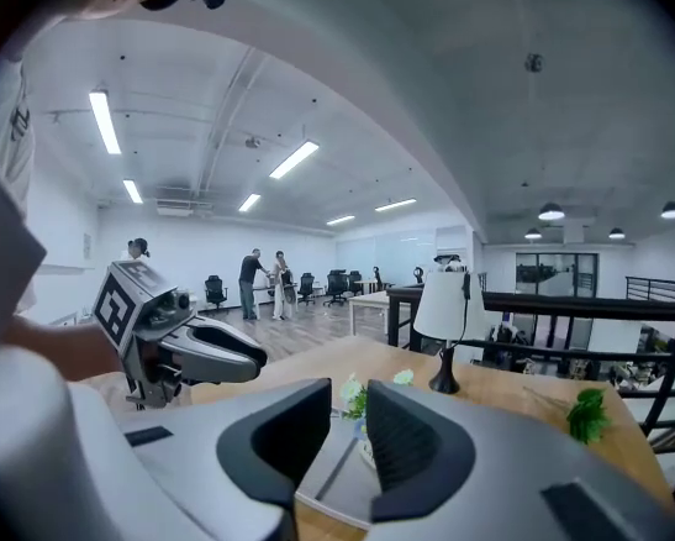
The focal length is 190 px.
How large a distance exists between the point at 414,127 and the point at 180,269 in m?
5.829

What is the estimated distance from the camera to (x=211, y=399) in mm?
425

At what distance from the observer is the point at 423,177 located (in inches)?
157.58

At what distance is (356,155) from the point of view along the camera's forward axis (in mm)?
3427

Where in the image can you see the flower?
[352, 393]

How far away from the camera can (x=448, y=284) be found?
16.57 inches

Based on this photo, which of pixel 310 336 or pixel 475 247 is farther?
pixel 475 247

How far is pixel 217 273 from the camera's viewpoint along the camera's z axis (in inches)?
193.33

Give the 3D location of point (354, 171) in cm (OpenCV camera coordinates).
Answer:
(36.9, -229.4, 402.5)

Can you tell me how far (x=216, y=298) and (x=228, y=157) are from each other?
3.573m

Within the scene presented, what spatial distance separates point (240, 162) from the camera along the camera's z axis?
3.407 m

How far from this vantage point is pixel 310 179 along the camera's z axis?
4.450m

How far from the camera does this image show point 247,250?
5417 mm

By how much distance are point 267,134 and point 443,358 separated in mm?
3742

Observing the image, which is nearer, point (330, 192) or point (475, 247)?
point (475, 247)

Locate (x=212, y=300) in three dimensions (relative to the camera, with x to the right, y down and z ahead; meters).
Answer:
(-3.453, 0.787, 4.632)

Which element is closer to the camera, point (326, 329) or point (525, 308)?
point (525, 308)

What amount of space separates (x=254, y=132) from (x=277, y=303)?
3.446 m
